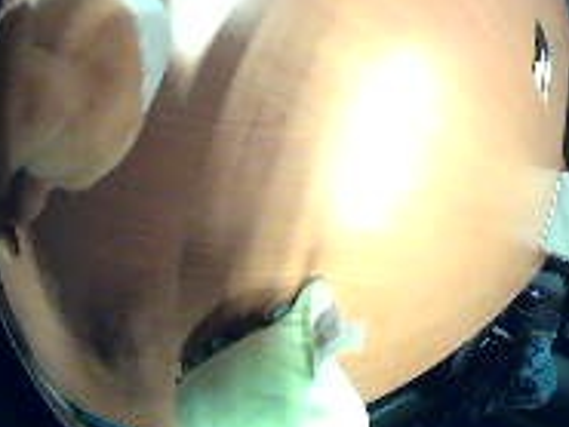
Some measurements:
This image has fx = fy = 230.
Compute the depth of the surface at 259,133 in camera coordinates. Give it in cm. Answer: 13.3 cm
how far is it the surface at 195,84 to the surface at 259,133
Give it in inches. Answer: 1.8 in
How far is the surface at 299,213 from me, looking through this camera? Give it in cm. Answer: 15.8 cm
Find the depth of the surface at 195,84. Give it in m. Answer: 0.114 m
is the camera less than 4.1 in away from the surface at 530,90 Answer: Nope
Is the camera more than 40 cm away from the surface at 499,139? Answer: Nope
